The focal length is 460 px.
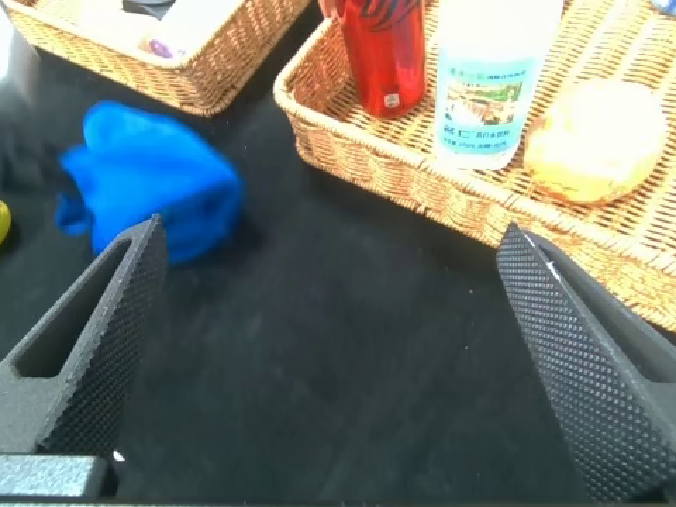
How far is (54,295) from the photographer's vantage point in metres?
0.377

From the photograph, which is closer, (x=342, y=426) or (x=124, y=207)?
(x=342, y=426)

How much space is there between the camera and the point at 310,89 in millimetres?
367

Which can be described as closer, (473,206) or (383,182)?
(473,206)

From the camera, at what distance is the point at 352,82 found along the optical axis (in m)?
0.408

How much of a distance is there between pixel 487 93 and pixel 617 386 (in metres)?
0.224

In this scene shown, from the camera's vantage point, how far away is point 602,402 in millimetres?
90

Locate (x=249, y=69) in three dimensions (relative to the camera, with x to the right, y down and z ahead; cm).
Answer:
(-8.6, -17.8, 43.8)

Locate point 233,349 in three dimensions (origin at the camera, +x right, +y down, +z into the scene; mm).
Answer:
(-77, 70, 328)

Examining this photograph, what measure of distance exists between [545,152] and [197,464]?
0.308m

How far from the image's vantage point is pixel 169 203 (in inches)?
12.62

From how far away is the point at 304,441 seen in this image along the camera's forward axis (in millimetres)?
293

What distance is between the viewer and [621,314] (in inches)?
3.86

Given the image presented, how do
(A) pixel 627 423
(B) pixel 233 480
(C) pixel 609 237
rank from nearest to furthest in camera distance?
1. (A) pixel 627 423
2. (C) pixel 609 237
3. (B) pixel 233 480

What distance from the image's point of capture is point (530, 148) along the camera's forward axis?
31.9 cm

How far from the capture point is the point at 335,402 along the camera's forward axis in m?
0.301

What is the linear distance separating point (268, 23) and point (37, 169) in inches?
10.00

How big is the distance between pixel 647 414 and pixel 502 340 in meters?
0.231

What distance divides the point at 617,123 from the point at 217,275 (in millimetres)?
288

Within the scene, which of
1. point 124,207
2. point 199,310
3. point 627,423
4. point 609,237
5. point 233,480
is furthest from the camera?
point 199,310

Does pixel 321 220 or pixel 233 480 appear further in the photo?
pixel 321 220

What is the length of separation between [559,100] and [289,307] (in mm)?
228

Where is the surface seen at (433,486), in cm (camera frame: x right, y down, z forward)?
(5.5, 13.6, 27.1)
